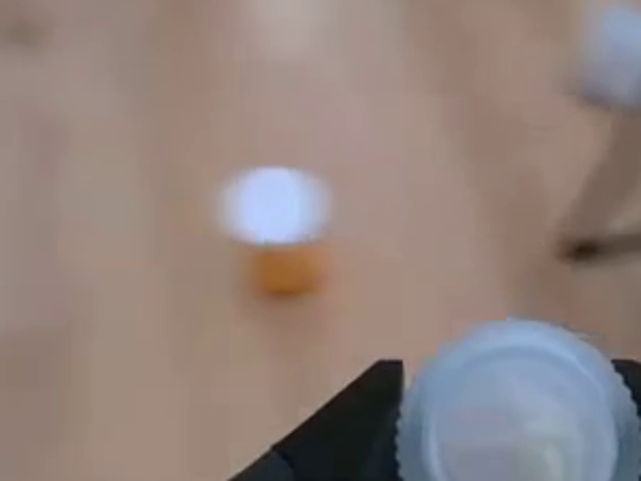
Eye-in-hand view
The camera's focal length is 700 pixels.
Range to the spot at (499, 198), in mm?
432 mm, roughly.
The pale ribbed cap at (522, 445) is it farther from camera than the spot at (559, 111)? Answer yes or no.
No.
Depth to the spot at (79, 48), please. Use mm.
The camera is 497 mm from the spot at (79, 48).
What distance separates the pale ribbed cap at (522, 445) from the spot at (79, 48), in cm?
About 47 cm apart.
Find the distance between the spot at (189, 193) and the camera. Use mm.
Estimated at 438 mm.
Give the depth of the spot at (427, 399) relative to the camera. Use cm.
Around 9 cm.
